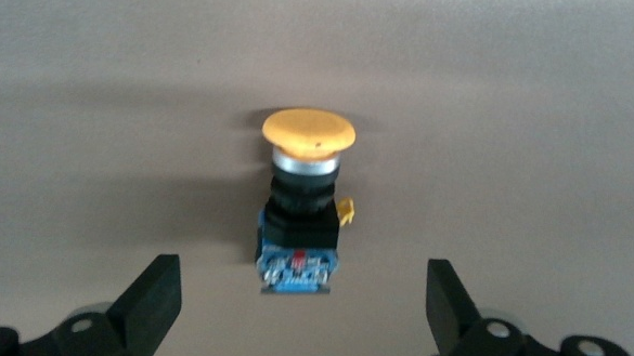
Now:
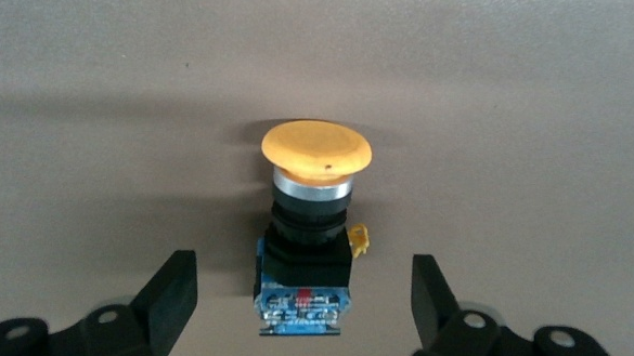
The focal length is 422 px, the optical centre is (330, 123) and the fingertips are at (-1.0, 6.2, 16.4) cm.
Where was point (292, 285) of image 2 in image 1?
[289, 248]
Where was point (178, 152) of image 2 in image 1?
[190, 136]
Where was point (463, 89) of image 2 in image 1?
[435, 82]
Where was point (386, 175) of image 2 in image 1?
[369, 157]
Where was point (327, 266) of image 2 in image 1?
[319, 232]
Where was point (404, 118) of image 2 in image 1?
[385, 107]
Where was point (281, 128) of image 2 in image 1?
[279, 114]
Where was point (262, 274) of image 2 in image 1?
[263, 239]
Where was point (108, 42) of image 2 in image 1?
[132, 42]
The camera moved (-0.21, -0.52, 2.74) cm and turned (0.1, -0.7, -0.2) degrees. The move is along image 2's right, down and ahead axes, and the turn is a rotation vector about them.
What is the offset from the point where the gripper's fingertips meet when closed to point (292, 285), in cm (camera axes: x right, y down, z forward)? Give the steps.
Same point in image 1: (289, 248)
Lens distortion: small
With the camera's turn undone = (289, 248) rotated by (-0.1, 0.7, 0.2) degrees = (294, 249)
Disparity in y = 249 − 285 = -36 px
Pixels from centre = 249 − 123 = 126 px
Depth = (focal length × move down − pixels from centre × move ahead) ÷ disparity = (422 × (-0.52) − 126 × 2.74) ÷ (-36) = (-219.44 − 345.24) ÷ (-36) = -564.68 ÷ (-36) = 15.7 cm
Right of the camera = (x − centre x) × depth ÷ focal length = (292 − 330) × 15.7 ÷ 422 = -1.4 cm
Down from the camera = (y − centre y) × depth ÷ focal length = (285 − 123) × 15.7 ÷ 422 = 6.0 cm
From the fingertips = (right, down, depth) − fingertips = (-1.4, 6.0, 15.7) − (-1.0, 6.2, 16.4) = (-0.4, -0.2, -0.7) cm
If I closed now, would that point be between the fingertips? yes
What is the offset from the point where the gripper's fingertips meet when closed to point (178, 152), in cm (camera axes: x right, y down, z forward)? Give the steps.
Same point in image 1: (190, 136)
Lens distortion: small
With the camera's turn undone = (190, 136) rotated by (-0.1, 0.7, 0.2) degrees = (196, 136)
Disparity in x = 196 − 178 = 18 px
Pixels from centre = 196 − 330 = -134 px
Depth = (focal length × move right − pixels from centre × move ahead) ÷ disparity = (422 × (-0.21) − (-134) × 2.74) ÷ 18 = (-88.62 − (-367.16)) ÷ 18 = 278.54 ÷ 18 = 15.5 cm
Right of the camera = (x − centre x) × depth ÷ focal length = (178 − 330) × 15.5 ÷ 422 = -5.6 cm
Down from the camera = (y − centre y) × depth ÷ focal length = (152 − 123) × 15.5 ÷ 422 = 1.1 cm
From the fingertips = (right, down, depth) − fingertips = (-5.6, 1.1, 15.5) − (-1.0, 6.2, 16.4) = (-4.6, -5.1, -0.9) cm
If I closed now, would that point be between the fingertips? no
